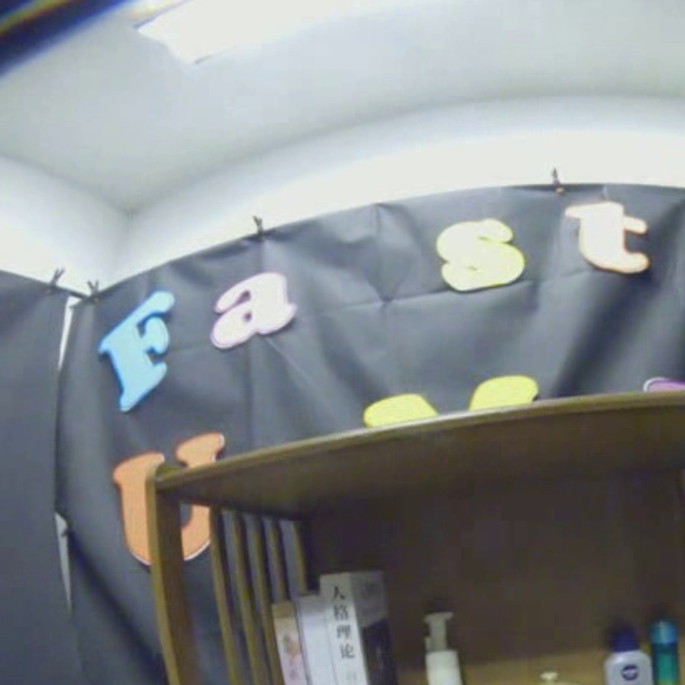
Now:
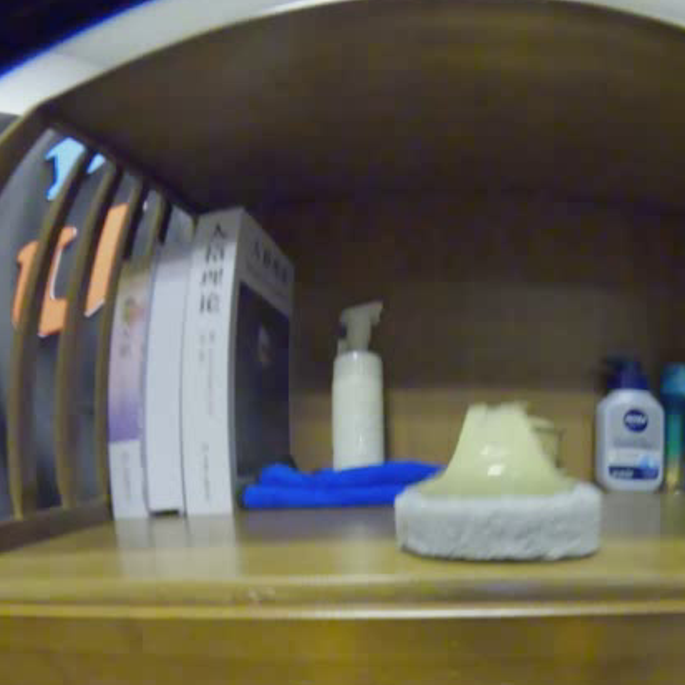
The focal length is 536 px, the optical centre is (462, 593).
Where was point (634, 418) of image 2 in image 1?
[629, 671]
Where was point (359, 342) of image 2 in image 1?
[439, 640]
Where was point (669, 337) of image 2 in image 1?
[654, 591]
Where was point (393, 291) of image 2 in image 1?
[452, 588]
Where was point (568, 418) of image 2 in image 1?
[587, 672]
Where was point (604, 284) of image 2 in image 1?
[603, 557]
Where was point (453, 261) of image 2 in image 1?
[490, 557]
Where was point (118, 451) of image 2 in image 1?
out of view
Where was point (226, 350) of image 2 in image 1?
[364, 680]
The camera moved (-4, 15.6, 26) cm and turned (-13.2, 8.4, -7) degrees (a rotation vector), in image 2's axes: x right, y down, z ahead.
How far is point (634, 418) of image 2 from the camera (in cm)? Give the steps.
In image 1: (629, 671)
Lens distortion: too large to triangulate
Depth ≈ 43.7 cm
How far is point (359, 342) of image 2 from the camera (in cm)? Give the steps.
In image 1: (439, 640)
Lens distortion: too large to triangulate
Depth ≈ 42.5 cm
